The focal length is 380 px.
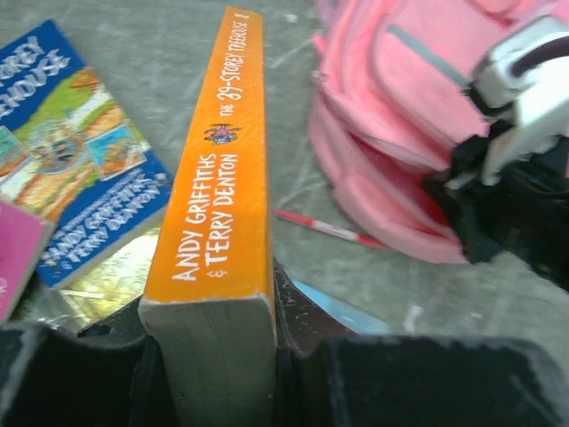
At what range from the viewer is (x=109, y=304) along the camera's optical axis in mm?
318

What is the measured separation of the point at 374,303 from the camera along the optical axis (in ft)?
1.358

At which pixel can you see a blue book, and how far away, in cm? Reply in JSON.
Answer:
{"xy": [53, 151], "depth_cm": 30.4}

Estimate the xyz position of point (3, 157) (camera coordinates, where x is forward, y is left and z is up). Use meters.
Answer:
(0.294, 0.231, 0.047)

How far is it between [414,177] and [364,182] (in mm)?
47

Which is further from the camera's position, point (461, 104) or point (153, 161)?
point (461, 104)

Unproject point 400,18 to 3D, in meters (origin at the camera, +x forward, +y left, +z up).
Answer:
(0.374, -0.109, 0.185)

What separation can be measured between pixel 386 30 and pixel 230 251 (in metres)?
0.372

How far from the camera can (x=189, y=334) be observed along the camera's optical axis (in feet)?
0.205

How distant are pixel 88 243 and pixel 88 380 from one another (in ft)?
0.934

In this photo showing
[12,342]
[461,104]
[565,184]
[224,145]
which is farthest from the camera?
[461,104]

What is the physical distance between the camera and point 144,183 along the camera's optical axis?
0.313 metres

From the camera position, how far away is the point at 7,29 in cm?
34.0

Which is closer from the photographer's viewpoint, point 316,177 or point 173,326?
point 173,326

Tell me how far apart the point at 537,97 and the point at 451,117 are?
186mm

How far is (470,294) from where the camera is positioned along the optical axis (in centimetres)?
45.3

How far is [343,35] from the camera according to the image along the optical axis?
38.3 centimetres

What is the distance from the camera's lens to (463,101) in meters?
0.382
